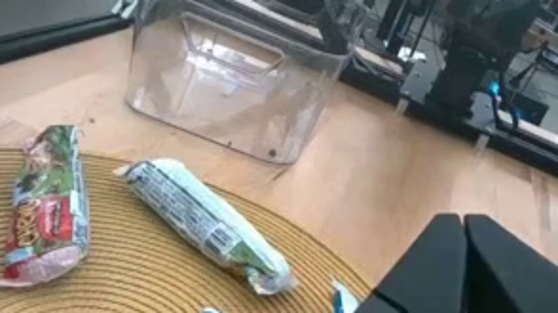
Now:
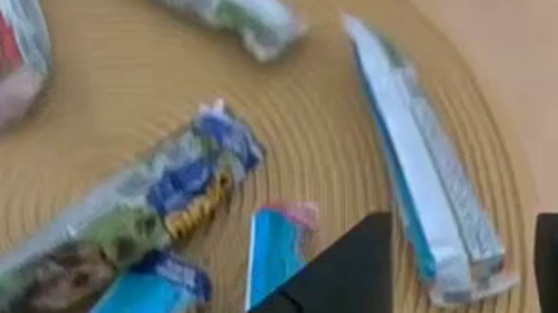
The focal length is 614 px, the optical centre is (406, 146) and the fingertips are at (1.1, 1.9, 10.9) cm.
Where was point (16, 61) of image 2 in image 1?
[67, 240]
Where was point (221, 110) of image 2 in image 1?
out of view
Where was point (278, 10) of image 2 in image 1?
[281, 262]
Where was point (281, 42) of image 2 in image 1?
[277, 287]
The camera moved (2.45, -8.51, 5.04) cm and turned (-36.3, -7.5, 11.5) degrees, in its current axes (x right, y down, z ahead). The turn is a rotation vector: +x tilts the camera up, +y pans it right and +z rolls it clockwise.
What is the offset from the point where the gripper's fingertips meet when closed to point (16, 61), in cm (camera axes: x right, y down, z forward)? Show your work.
Match in image 1: (67, 240)
Lens distortion: small
Without the rotation = (67, 240) rotated by (36.3, 7.5, -11.5) degrees = (131, -101)
Shift in y = -101 − 61 = -162 px
Pixels from centre = -101 − 146 = -247 px
Depth = (focal length × move down − pixels from centre × move ahead) ÷ shift = (614 × (-8.51) − (-247) × 5.04) ÷ (-162) = (-5225.14 − (-1244.88)) ÷ (-162) = -3980.26 ÷ (-162) = 24.6 cm
Right of the camera ≈ -15.8 cm
Down from the camera ≈ -3.4 cm
Offset = (right, down, depth) − fingertips = (-15.8, -3.4, 24.6) − (1.1, 1.9, 10.9) = (-16.9, -5.3, 13.7) cm
If I closed now, would that point be between the fingertips? no
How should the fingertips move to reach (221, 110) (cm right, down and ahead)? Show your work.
Match in image 1: out of view, so can't triangulate
Estimated depth ≈ 24.9 cm
Right of the camera = (x − centre x) × depth ÷ focal length = (221 − 406) × 24.9 ÷ 614 = -7.5 cm
Down from the camera = (y − centre y) × depth ÷ focal length = (110 − 146) × 24.9 ÷ 614 = -1.5 cm
Offset = (right, down, depth) − fingertips = (-7.5, -1.5, 24.9) − (1.1, 1.9, 10.9) = (-8.6, -3.4, 14.0) cm
If I closed now, would that point be between the fingertips? no
